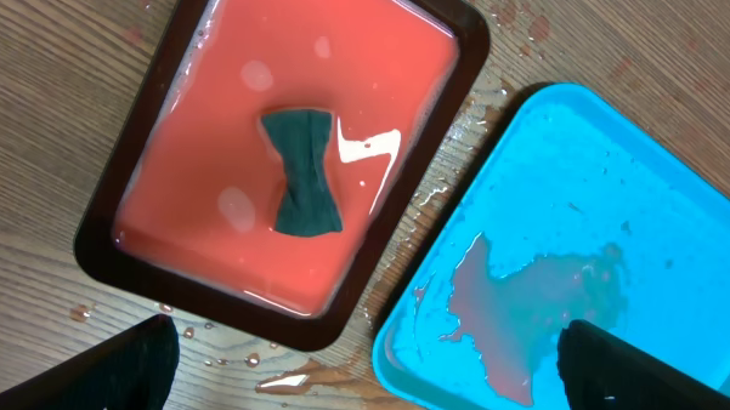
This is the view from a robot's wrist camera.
**Estimate the left/right move needed to align the gripper with the red tray at x=124, y=160. (in centimetres) Number only. Positive means right.**
-15.8

**how much to nudge the hand left or right for the teal tray at x=660, y=160
(in centimetres) Number only. Positive means right.**
25.8

**Would the red tray at x=124, y=160 remain out ahead of the end effector after it moves 26 cm forward? Yes or no?**
No.

**Left or right: which way must the jaws travel to line up with the dark green sponge at x=304, y=171?**
left

